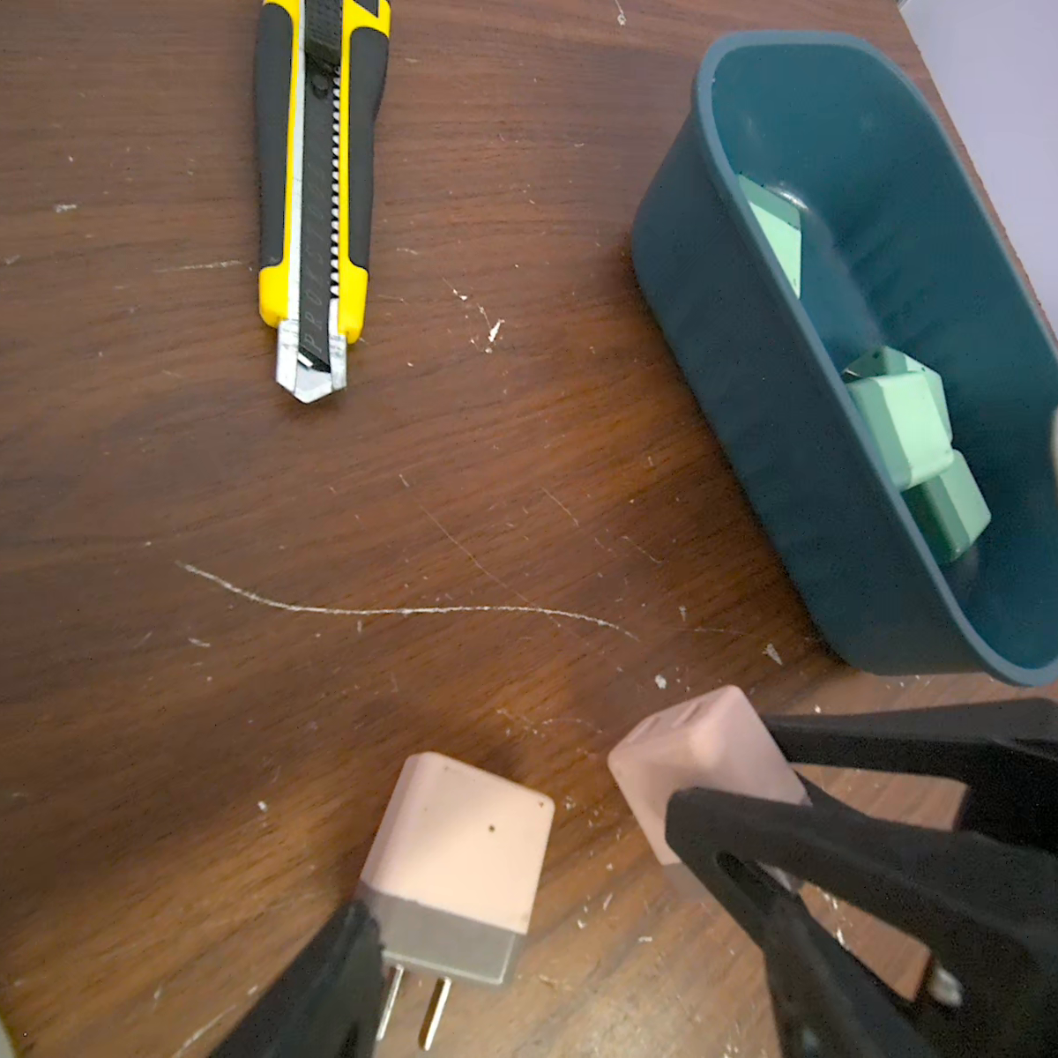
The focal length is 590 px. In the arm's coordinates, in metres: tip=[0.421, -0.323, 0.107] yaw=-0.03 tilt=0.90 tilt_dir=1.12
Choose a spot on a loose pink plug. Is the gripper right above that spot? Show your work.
Loose pink plug: at (459, 860)
Where the gripper would land: (458, 873)
Offset right in the picture: about 0.000 m
Offset up in the picture: about 0.002 m
Picture right, in the arm's axes = (cos(yaw), sin(yaw)) = (cos(-0.03), sin(-0.03)) = (1.000, -0.030)
Picture up, in the arm's axes = (-sin(yaw), cos(yaw)) = (0.030, 1.000)
Move = offset right * picture right + offset up * picture up = 0.000 * (1.000, -0.030) + 0.002 * (0.030, 1.000) = (0.000, 0.002) m
Target = tip + move = (0.421, -0.323) + (0.000, 0.002) = (0.421, -0.321) m
Length of the move = sqrt(0.000^2 + 0.002^2) = 0.002 m
Lined up (within 0.02 m)? 0.002 < 0.02, so yes
